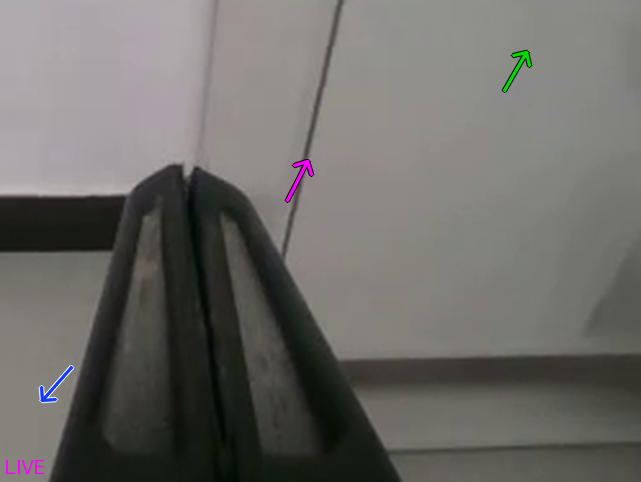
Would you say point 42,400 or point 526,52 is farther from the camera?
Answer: point 42,400
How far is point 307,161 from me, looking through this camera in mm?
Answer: 375
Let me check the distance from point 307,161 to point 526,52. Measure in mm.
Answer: 98
